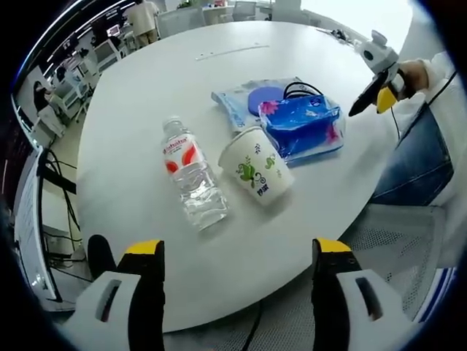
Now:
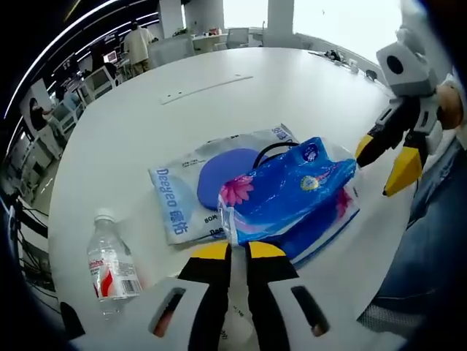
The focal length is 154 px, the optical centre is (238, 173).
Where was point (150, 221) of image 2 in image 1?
[211, 126]
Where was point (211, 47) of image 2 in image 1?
[217, 18]
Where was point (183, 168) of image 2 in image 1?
[235, 94]
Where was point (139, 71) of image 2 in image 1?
[144, 41]
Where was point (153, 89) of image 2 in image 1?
[182, 50]
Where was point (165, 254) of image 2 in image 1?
[226, 140]
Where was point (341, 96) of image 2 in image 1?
[341, 67]
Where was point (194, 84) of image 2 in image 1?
[221, 47]
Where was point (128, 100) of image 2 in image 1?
[158, 59]
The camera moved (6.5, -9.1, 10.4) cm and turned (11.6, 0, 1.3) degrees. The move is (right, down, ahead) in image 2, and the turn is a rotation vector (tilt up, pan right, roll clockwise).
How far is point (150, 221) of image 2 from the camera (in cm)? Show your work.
Match in image 1: (211, 126)
Lens distortion: too large to triangulate
Depth ≈ 17.1 cm
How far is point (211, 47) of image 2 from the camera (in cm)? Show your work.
Match in image 1: (217, 18)
Lens distortion: too large to triangulate
Depth ≈ 239.6 cm
